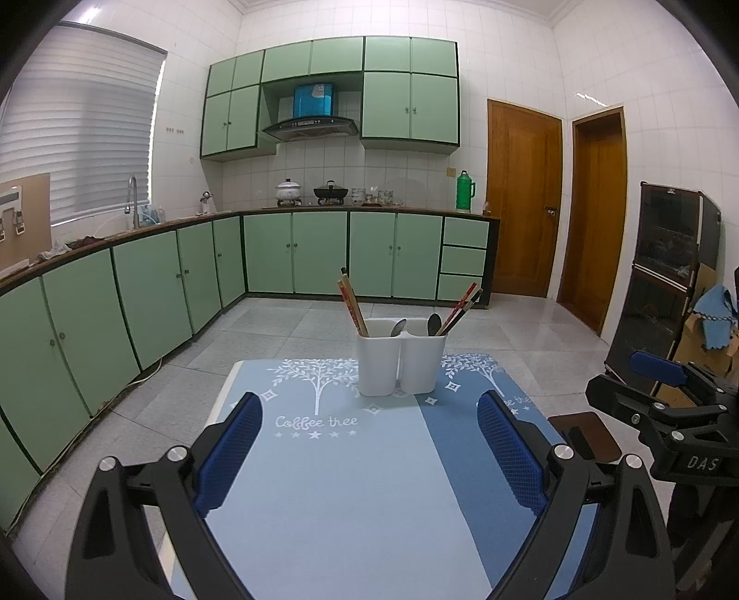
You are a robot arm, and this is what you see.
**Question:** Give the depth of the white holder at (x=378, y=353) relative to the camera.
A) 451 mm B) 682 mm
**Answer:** A) 451 mm

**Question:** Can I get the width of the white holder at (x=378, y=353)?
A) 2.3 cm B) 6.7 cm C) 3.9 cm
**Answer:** B) 6.7 cm

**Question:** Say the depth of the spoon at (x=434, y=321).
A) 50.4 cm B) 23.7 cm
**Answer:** A) 50.4 cm

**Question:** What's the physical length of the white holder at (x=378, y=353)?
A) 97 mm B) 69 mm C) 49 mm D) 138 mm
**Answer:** D) 138 mm

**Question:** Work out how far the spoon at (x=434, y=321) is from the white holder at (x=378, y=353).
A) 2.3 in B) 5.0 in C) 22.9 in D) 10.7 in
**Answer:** B) 5.0 in

